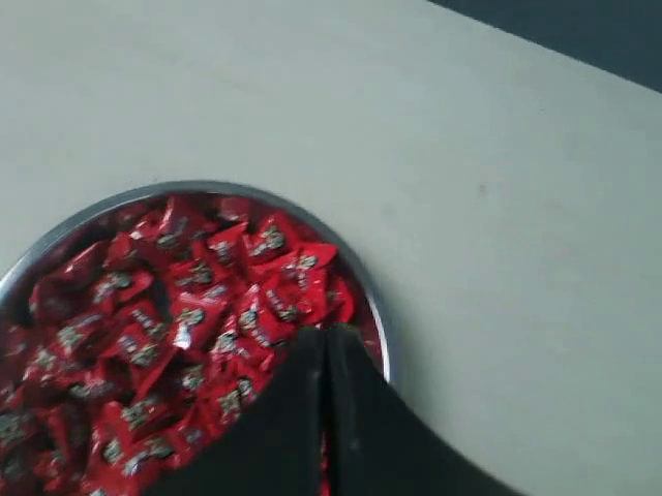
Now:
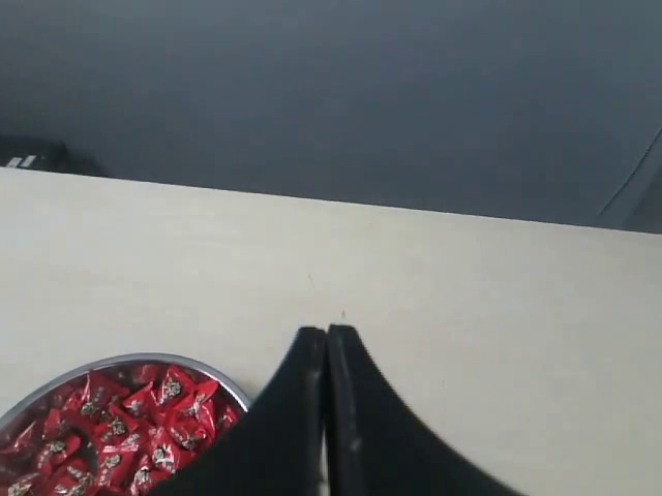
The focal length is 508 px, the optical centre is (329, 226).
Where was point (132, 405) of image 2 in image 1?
[219, 248]
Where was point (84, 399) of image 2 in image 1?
[162, 229]
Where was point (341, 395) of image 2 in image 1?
on the gripper
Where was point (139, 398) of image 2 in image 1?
[228, 240]
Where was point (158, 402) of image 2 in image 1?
[252, 252]
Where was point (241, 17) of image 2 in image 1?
out of view
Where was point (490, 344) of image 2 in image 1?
[653, 269]
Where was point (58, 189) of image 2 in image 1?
out of view
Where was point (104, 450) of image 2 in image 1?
[181, 297]
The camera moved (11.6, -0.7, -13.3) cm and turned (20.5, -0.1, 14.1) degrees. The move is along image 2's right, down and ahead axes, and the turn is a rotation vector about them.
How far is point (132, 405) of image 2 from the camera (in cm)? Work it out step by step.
Match in image 1: (219, 248)
Lens distortion: small
Without the rotation = (219, 248) rotated by (-20.5, 0.1, -14.1) degrees = (243, 469)
Shift in x = 243 - 132 = 111 px
Pixels from centre = 243 - 329 = -86 px
Depth = (focal length * move right - pixels from centre * move ahead) / shift = (508 * 11.6 - (-86) * (-13.3)) / 111 = (5892.8 - 1143.8) / 111 = 4749 / 111 = 42.8 cm
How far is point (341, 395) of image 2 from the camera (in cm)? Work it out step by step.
Match in image 1: it moves with the camera, so can't triangulate
Depth by eye ≈ 8.6 cm
